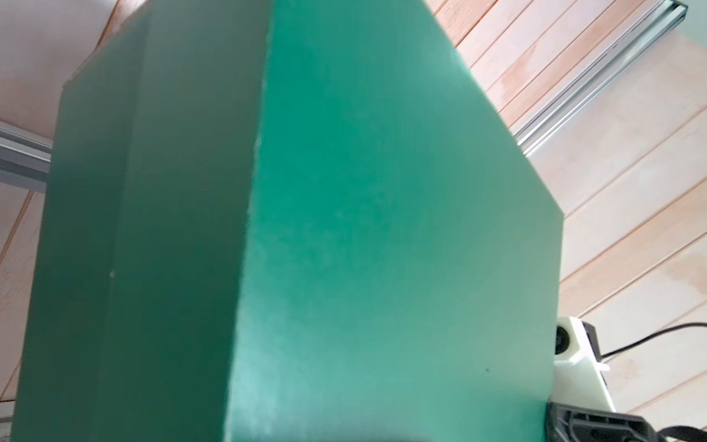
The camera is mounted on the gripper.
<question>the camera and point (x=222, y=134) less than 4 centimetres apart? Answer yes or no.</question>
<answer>no</answer>
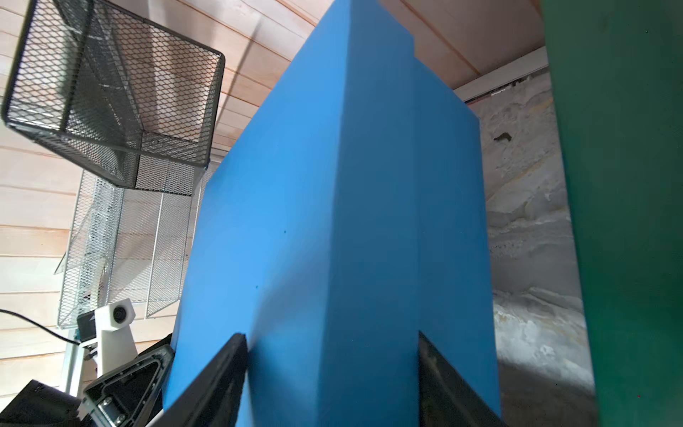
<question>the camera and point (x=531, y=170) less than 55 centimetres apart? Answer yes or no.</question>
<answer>yes</answer>
